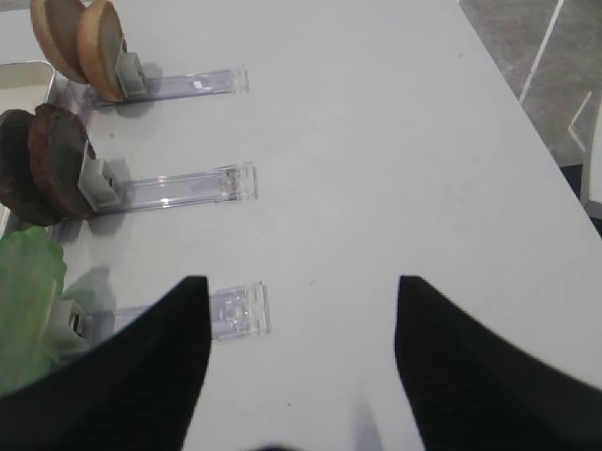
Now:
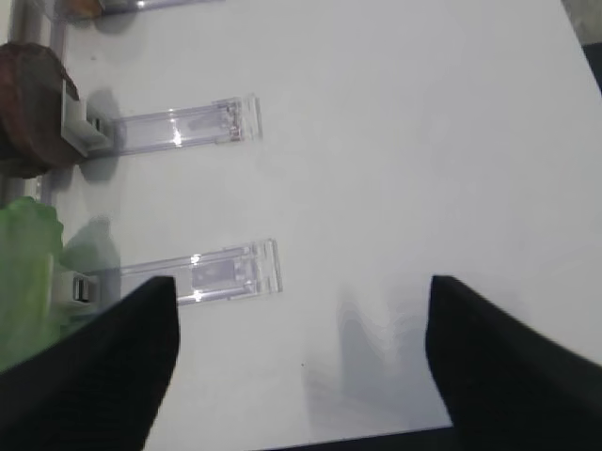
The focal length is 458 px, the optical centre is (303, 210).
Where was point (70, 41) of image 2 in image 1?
[92, 123]
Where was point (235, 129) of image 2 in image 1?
[233, 190]
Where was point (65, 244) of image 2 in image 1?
[65, 288]
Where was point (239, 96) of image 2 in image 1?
[238, 164]
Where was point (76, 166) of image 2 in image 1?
[85, 222]
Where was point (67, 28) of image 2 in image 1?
[91, 113]
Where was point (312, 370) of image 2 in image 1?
[299, 409]
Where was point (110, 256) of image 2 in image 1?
[106, 300]
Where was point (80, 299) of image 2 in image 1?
[75, 332]
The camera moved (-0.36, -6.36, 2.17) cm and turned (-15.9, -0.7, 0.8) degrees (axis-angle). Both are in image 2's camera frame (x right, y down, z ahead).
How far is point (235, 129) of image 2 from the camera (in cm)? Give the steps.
Same point in image 1: (233, 190)
Lens distortion: small
With the camera's turn undone = (233, 190) rotated by (15.9, 0.7, -0.8) degrees = (234, 59)
Disparity in y = 59 - 129 = -70 px
Pixels from centre = 59 - 210 = -151 px
Depth = (focal length · move down - pixels from centre · move ahead) / disparity = (458 · (-6.36) - (-151) · 2.17) / (-70) = (-2912.88 - (-327.67)) / (-70) = -2585.21 / (-70) = 36.9 cm
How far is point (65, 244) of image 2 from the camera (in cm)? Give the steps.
Same point in image 1: (65, 288)
Lens distortion: small
With the camera's turn undone = (65, 288) rotated by (15.9, 0.7, -0.8) degrees = (74, 163)
Disparity in y = 163 - 244 = -81 px
Pixels from centre = 163 - 210 = -47 px
Depth = (focal length · move down - pixels from centre · move ahead) / disparity = (458 · (-6.36) - (-47) · 2.17) / (-81) = (-2912.88 - (-101.99)) / (-81) = -2810.89 / (-81) = 34.7 cm
